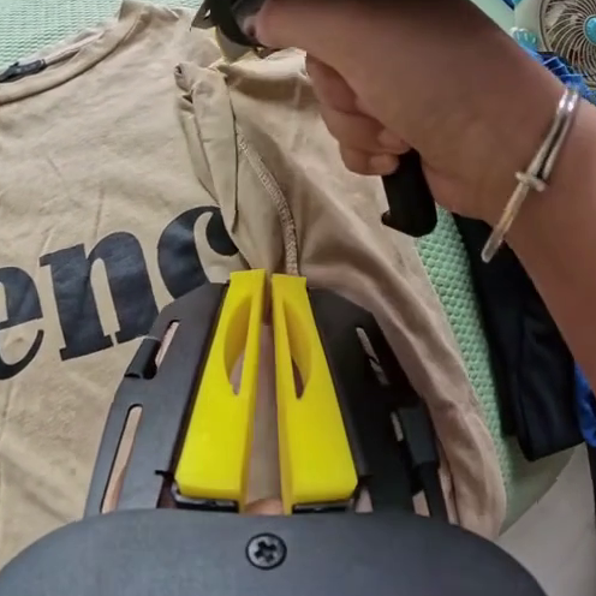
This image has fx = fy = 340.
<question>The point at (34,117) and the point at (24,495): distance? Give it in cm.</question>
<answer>28.2 cm</answer>
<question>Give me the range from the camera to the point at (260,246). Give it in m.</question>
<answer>0.219 m</answer>
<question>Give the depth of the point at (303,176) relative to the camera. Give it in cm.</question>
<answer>22.3 cm</answer>
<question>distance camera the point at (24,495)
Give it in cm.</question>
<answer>14.5 cm</answer>
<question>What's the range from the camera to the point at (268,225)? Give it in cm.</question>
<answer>21.9 cm</answer>
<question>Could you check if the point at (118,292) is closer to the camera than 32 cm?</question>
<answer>Yes</answer>
